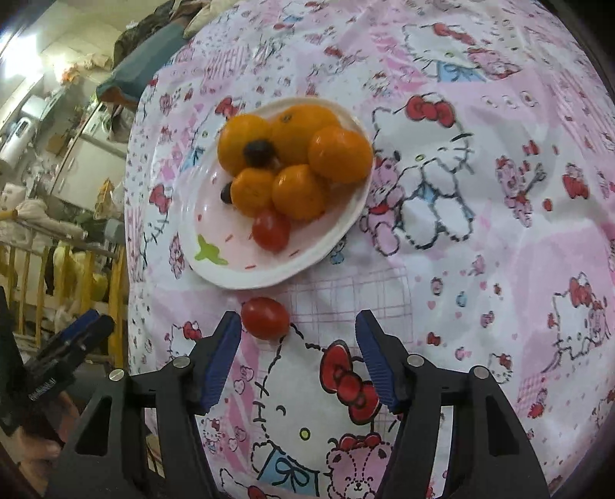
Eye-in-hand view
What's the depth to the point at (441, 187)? Approx. 0.131 m
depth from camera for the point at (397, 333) Approx. 0.129 m
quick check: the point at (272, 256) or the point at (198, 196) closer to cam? The point at (272, 256)
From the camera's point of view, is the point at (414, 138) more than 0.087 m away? Yes
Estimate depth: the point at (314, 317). Approx. 0.162 m
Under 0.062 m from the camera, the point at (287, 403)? No
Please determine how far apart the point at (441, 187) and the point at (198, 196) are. Approx. 0.232 m
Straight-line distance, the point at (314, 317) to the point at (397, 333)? Approx. 0.058 m
